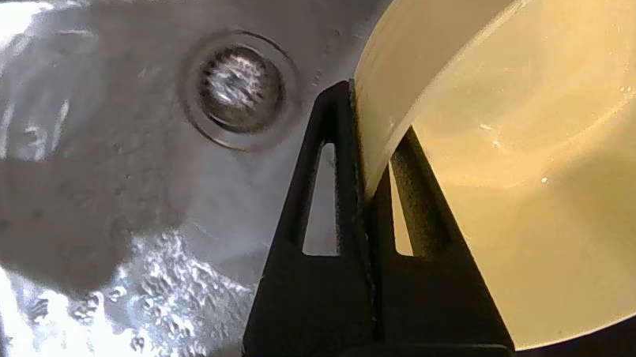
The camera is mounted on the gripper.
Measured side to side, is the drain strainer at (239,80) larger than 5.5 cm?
Yes
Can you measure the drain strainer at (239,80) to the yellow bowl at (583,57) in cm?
Straight line: 37.6 cm.
